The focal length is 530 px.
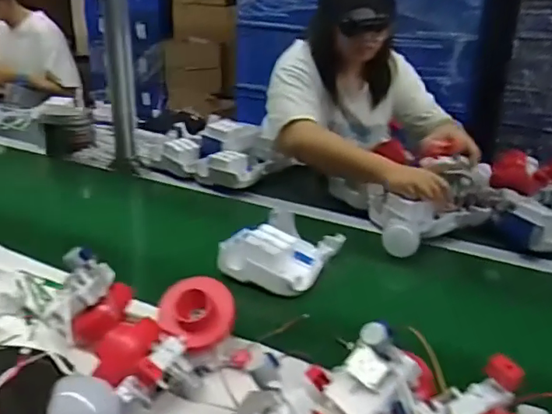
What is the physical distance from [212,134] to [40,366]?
2.525 ft

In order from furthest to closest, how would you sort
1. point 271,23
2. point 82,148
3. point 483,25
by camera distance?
point 271,23
point 483,25
point 82,148

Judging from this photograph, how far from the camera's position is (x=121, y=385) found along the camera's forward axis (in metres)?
0.505

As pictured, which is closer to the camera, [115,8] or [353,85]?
[115,8]

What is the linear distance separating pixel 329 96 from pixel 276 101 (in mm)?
130

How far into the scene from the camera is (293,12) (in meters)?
2.287

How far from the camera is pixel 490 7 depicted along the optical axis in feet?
6.454

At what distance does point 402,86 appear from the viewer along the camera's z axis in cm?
134.6

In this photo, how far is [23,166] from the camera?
5.372 feet

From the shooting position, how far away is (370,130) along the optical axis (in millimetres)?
1295

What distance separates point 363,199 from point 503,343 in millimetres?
354

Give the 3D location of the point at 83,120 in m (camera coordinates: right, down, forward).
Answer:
(-0.506, -0.229, 1.382)

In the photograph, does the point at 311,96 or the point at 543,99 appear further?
the point at 543,99

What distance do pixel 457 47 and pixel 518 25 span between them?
28.4 cm

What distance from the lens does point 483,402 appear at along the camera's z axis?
46.6 centimetres

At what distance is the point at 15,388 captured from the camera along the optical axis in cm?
53.0

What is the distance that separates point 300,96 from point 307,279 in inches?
23.24

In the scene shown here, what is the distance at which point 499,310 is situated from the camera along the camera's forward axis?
893 mm

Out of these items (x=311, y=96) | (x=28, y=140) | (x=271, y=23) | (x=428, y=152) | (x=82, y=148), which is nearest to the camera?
(x=428, y=152)

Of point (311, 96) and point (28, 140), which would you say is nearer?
point (311, 96)

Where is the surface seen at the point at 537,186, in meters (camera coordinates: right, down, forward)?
(0.498, -0.039, 1.001)

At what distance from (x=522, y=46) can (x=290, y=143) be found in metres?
1.421

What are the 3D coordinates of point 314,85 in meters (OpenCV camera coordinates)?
(0.092, -0.288, 1.243)
